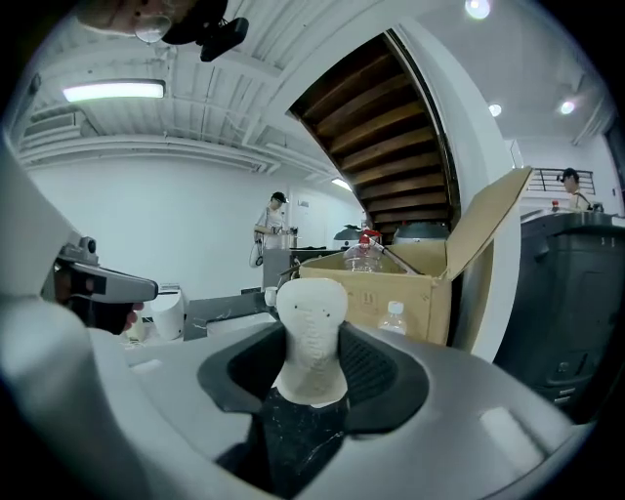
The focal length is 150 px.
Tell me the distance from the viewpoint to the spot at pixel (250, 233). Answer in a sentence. The z-distance from the camera to the spot at pixel (250, 233) is 8.2 ft.
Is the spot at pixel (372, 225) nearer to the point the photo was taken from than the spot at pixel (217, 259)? no
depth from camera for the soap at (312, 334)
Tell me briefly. The soap at (312, 334) is at a depth of 0.3 ft.
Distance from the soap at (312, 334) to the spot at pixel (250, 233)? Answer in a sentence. The segment joining the spot at pixel (250, 233) and the soap at (312, 334) has a length of 8.8 ft.
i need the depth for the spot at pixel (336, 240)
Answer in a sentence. In camera coordinates, the spot at pixel (336, 240) has a depth of 5.9 ft.
